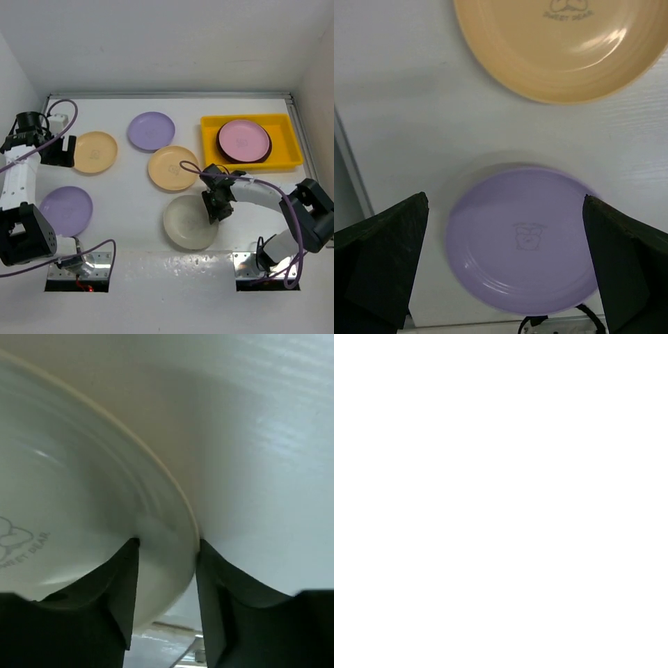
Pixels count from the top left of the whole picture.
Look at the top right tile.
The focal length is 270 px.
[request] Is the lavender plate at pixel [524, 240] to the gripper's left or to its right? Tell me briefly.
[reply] Right, as far as I can tell.
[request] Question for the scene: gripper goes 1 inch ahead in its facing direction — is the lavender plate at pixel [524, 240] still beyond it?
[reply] Yep
